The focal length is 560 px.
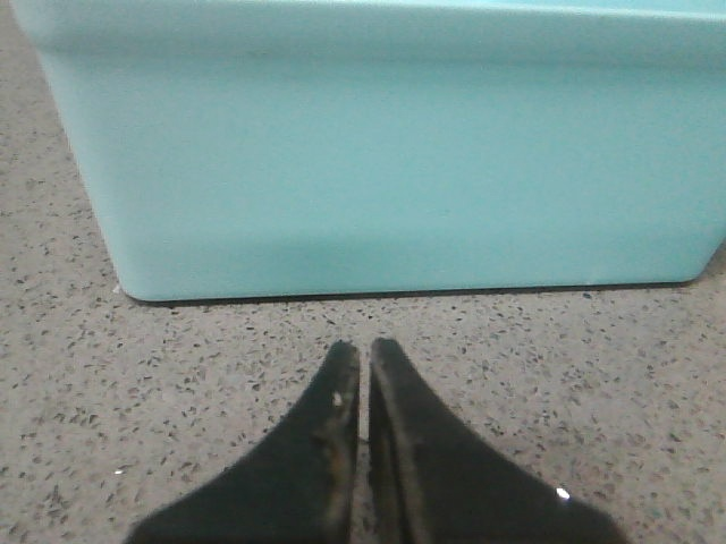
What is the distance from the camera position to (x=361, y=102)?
151 mm

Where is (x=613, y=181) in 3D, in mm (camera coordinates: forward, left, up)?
(184, -81, 22)

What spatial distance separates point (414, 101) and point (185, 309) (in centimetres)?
10.3

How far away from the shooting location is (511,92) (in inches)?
6.18

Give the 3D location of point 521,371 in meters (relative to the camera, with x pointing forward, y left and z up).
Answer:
(0.182, -0.051, -0.040)

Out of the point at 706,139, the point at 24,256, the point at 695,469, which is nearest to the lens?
the point at 695,469

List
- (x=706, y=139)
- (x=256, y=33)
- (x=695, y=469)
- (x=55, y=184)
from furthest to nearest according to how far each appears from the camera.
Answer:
(x=55, y=184)
(x=706, y=139)
(x=695, y=469)
(x=256, y=33)

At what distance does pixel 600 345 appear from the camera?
19.6cm

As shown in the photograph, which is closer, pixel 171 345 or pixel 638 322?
pixel 171 345

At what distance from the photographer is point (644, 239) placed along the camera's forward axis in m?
0.205

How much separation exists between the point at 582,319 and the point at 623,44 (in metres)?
0.097

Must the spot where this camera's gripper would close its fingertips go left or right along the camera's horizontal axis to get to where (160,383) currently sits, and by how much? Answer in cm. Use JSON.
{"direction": "left", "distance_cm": 5.9}

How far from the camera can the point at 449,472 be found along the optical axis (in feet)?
0.214

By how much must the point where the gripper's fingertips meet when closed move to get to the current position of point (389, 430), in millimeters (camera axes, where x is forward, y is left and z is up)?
(-38, -4, 8)

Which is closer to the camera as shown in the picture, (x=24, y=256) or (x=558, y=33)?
(x=558, y=33)

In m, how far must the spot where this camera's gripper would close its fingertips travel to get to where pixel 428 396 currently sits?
0.032

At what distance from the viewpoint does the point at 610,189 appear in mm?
186

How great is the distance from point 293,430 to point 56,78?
11.0cm

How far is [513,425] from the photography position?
164 mm

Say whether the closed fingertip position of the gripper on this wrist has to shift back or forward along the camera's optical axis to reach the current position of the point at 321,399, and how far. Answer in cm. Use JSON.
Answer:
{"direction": "back", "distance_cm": 3.0}

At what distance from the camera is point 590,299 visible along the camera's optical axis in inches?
8.51

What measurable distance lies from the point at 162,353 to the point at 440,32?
12.3 centimetres

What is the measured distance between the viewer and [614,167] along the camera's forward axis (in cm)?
18.0

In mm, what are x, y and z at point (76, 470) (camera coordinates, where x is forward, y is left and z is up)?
(140, 71, -55)

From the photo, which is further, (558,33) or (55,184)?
(55,184)

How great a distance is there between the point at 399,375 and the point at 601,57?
11.3cm
